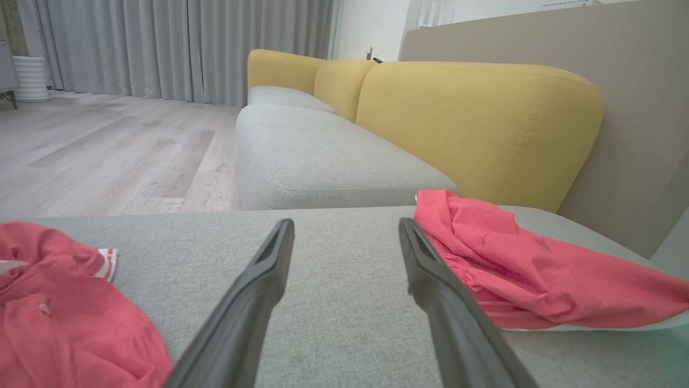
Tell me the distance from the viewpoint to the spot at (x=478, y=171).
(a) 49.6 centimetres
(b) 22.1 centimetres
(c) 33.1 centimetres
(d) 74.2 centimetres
d
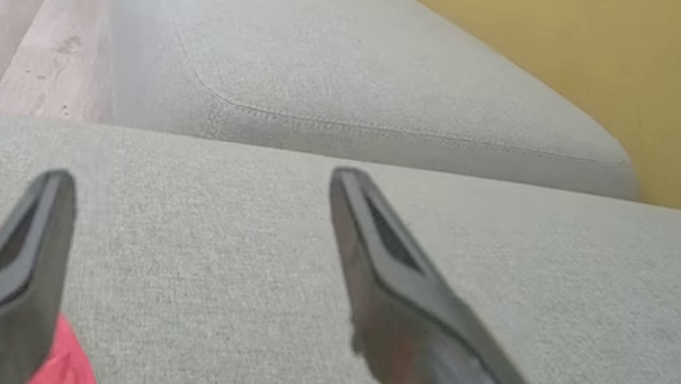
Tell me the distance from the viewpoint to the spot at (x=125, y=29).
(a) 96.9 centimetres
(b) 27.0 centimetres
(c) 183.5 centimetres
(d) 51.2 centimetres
a
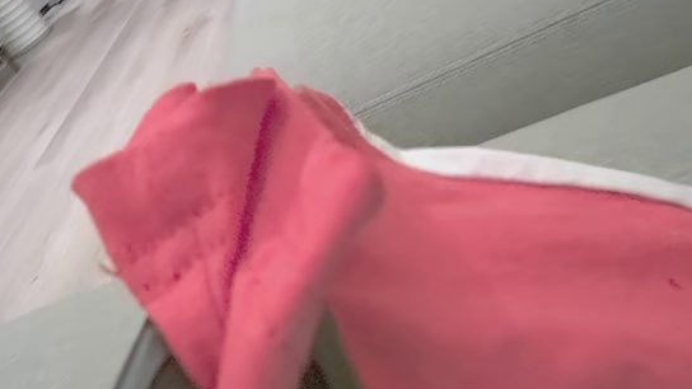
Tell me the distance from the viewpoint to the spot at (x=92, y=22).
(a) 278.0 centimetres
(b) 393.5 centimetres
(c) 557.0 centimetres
a
